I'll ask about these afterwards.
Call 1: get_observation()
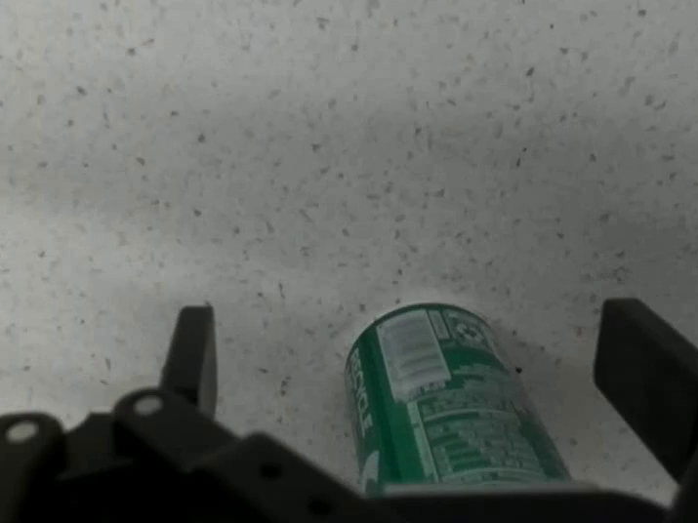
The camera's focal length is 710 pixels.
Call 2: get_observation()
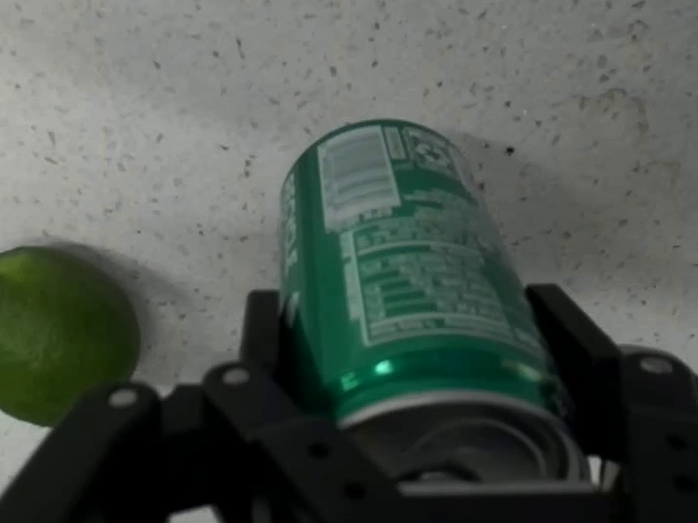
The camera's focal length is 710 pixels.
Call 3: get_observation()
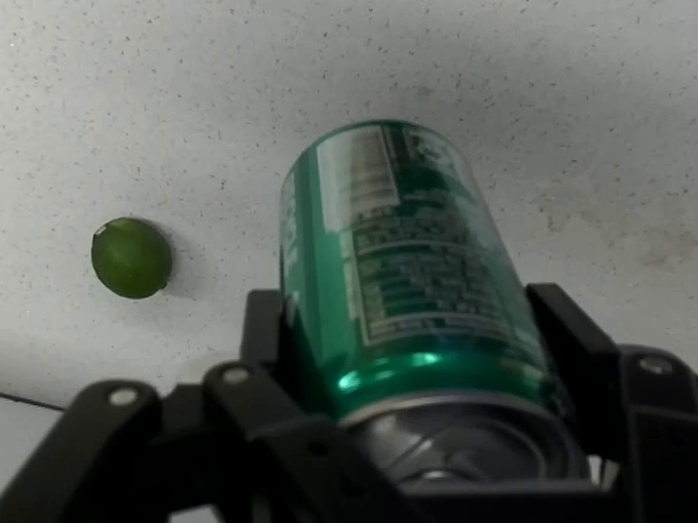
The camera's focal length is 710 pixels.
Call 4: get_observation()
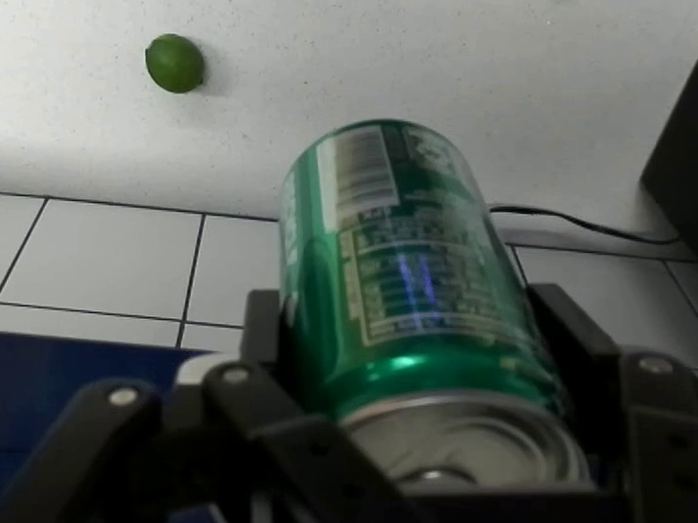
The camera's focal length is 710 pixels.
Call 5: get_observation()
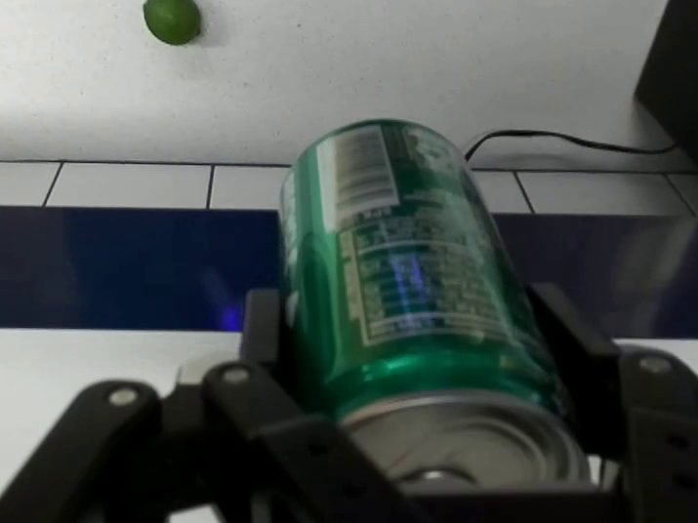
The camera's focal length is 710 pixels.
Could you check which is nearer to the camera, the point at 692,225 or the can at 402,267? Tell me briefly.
I'd say the can at 402,267.
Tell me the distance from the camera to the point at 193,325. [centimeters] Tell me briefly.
About 24.0 centimetres from the camera.
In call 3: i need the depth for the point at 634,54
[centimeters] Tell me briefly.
The point at 634,54 sits about 50.5 centimetres away.
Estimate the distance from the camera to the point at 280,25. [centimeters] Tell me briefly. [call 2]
Depth: 21.0 centimetres.
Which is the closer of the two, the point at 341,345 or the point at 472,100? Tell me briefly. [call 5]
It looks like the point at 341,345 is nearer.
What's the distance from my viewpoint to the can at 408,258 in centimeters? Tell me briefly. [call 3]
I'd estimate 14.5 centimetres.
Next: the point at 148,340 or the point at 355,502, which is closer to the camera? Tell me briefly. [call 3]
The point at 355,502, I think.
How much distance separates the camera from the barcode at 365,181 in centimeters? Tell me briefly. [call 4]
Roughly 16.7 centimetres from the viewpoint.
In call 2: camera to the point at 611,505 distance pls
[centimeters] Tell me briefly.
Somewhere near 9.6 centimetres.
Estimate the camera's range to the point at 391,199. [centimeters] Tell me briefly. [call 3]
16.1 centimetres, roughly.
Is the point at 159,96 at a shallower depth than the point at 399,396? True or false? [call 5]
False.
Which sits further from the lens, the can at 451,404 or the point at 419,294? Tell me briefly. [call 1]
Looks like the point at 419,294.
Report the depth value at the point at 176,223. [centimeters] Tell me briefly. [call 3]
It's 56.1 centimetres away.
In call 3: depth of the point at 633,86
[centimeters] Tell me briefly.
Looks like 51.7 centimetres.
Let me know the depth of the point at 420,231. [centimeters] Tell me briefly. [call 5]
I'd estimate 15.1 centimetres.
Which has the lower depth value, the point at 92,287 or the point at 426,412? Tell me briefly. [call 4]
The nearer one is the point at 426,412.
